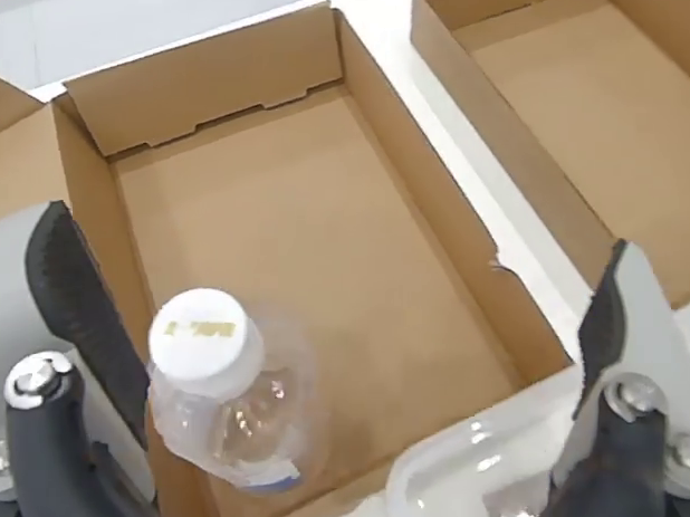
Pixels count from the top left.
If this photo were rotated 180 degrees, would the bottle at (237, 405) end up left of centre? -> no
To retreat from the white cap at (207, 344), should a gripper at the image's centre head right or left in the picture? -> right
